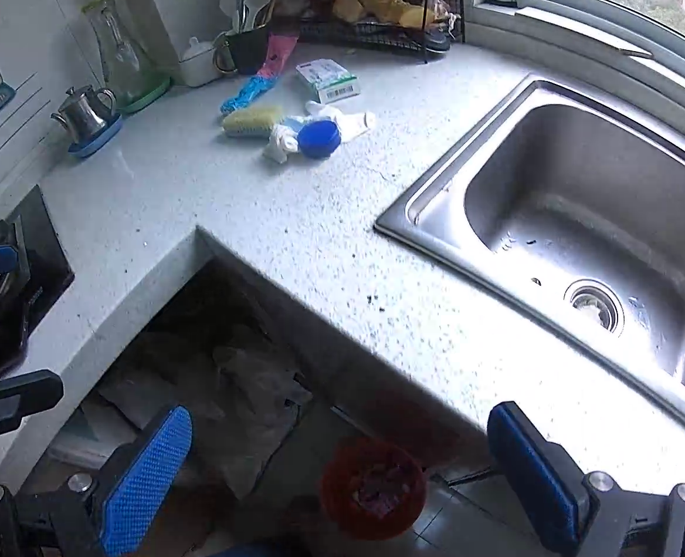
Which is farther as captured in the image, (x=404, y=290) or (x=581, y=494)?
(x=404, y=290)

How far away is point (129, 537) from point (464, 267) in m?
0.25

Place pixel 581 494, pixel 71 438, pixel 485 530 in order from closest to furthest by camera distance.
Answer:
pixel 581 494, pixel 71 438, pixel 485 530

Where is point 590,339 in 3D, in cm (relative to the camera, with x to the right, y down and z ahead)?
(17.8, 4.1, 20.7)

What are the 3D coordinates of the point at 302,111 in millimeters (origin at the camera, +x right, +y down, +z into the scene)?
(-51, -216, 420)

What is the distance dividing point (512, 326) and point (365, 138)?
25.0 cm

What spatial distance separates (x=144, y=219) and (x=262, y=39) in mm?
358

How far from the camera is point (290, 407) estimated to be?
812 millimetres

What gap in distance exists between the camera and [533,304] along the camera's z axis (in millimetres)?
229

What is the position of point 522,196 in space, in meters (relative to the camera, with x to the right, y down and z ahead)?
(0.276, -0.129, 0.486)

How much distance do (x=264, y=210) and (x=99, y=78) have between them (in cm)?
58.6

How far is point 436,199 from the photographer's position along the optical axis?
30.1cm

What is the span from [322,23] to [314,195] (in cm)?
43.0

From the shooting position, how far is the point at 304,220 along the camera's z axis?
31.1 centimetres

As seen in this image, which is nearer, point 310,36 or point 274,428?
point 310,36

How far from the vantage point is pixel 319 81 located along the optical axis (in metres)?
0.41

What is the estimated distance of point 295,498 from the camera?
0.79m

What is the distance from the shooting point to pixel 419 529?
0.71m

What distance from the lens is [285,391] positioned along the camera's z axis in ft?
2.55

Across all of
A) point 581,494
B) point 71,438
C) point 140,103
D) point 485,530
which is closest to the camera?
point 581,494

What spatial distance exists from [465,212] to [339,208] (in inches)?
4.67

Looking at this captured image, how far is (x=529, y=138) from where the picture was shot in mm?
409

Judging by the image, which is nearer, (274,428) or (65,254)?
(65,254)
